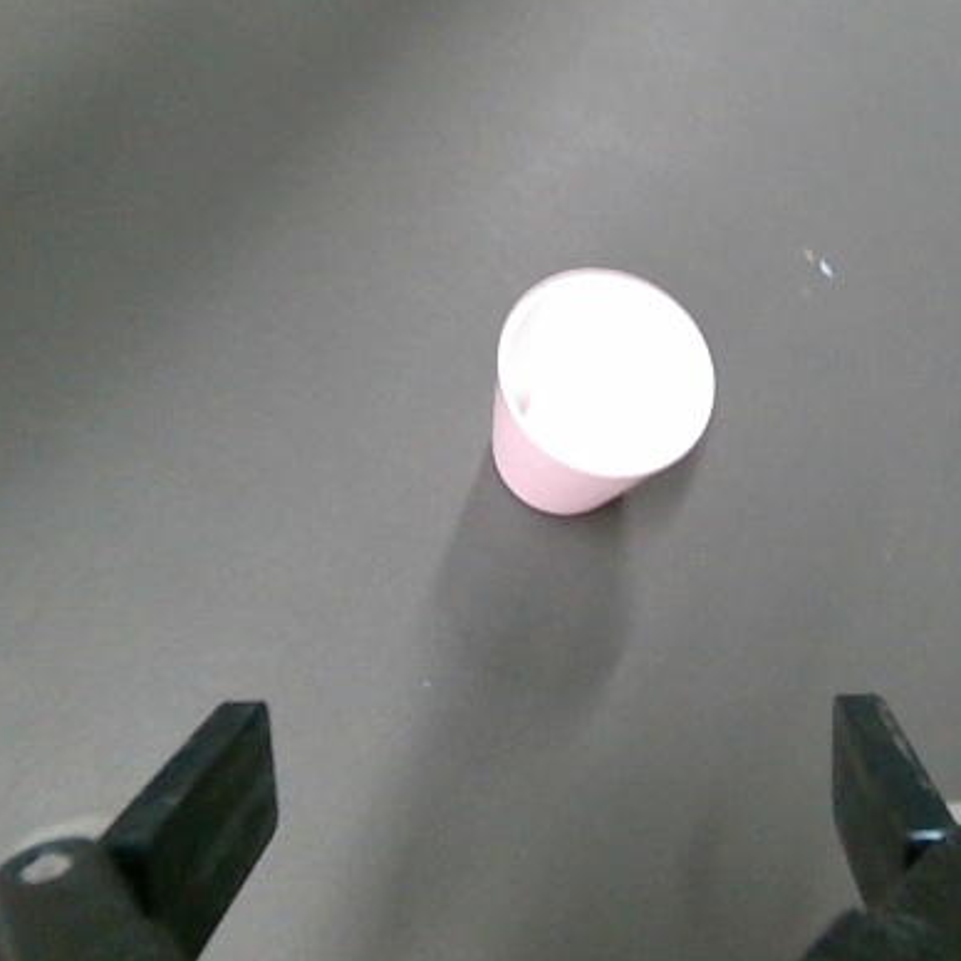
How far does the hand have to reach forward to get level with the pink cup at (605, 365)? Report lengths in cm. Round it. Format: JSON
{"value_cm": 21}
